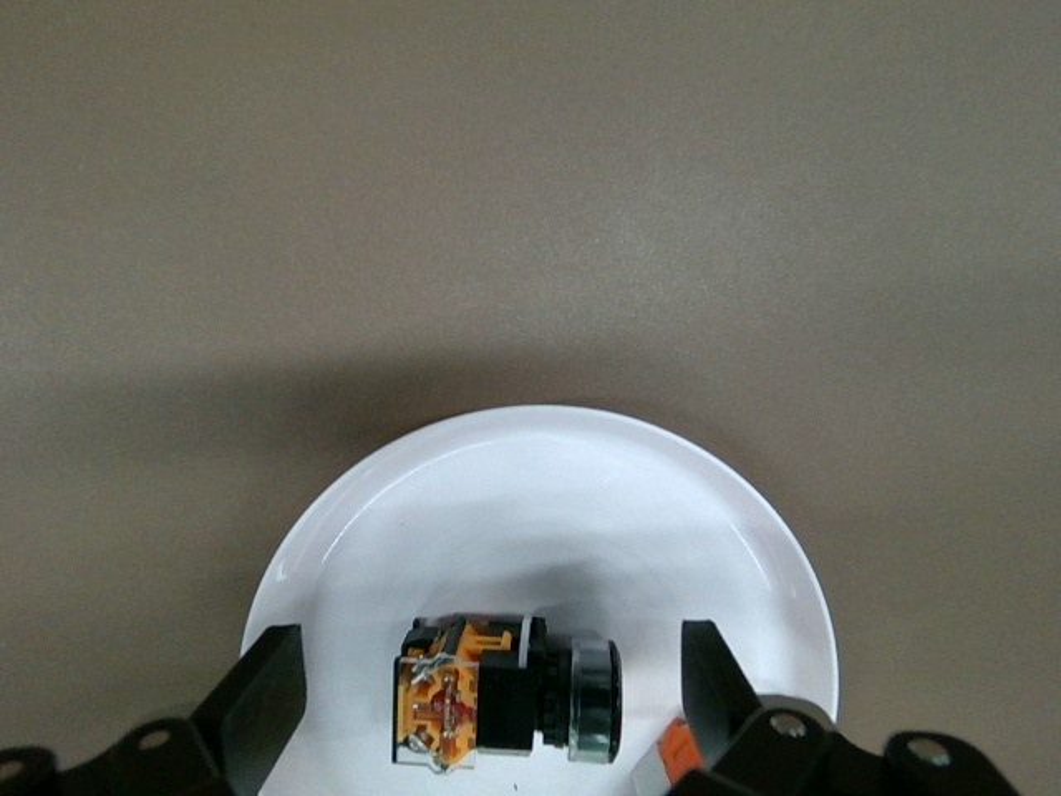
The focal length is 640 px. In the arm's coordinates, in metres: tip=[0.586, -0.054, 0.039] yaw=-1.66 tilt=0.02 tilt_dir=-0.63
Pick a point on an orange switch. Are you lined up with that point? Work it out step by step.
Orange switch: pixel (498, 689)
Where the gripper would land: (497, 571)
Error right in the image ≈ 0.000 m
Error up in the image ≈ -0.025 m
Image right, in the arm's axes = (cos(yaw), sin(yaw)) = (cos(-1.66), sin(-1.66)) = (-0.089, -0.996)
Image up, in the arm's axes = (-sin(yaw), cos(yaw)) = (0.996, -0.089)
Move = error right × image right + error up × image up = 0.000 × (-0.089, -0.996) + (-0.025) × (0.996, -0.089) = (-0.025, 0.002) m
Target = tip + move = (0.586, -0.054) + (-0.025, 0.002) = (0.561, -0.052) m
Length of the move = √((-0.025)² + 0.002²) = 0.025 m
Lined up (within 0.02 m)? 0.025 ≥ 0.02, so no
